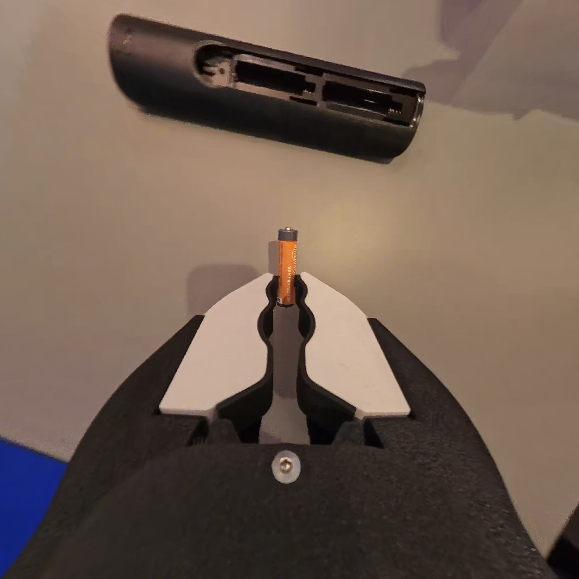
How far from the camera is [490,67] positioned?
15.9cm

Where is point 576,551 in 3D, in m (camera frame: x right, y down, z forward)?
(0.233, 0.212, 0.199)

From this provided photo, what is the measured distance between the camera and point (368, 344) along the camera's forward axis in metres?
0.083

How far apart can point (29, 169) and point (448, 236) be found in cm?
27.9

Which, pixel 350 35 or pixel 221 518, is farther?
pixel 350 35

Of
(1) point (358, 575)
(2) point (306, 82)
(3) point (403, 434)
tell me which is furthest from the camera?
(2) point (306, 82)

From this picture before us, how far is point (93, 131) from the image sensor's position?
0.160 m

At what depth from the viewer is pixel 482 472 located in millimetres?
52

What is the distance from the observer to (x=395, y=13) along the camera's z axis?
0.508 feet

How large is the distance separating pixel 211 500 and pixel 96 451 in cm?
3.0

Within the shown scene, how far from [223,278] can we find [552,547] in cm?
33.8

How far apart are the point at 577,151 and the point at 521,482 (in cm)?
24.1

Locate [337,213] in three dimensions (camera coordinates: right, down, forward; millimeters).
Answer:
(33, -51, 168)

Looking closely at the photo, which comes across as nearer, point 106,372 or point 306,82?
point 306,82

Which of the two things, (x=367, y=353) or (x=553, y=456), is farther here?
(x=553, y=456)

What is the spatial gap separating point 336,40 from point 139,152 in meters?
0.142

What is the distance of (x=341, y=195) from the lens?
16.6cm

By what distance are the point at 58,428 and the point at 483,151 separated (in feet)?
1.159

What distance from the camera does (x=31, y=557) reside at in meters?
0.040

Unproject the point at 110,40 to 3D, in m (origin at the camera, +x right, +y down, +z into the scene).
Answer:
(-0.094, -0.131, 0.133)

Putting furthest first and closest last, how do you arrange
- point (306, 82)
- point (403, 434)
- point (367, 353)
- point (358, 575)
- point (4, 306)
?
point (4, 306), point (306, 82), point (367, 353), point (403, 434), point (358, 575)

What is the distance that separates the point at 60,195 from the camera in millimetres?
164

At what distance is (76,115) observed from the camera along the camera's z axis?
6.24 inches
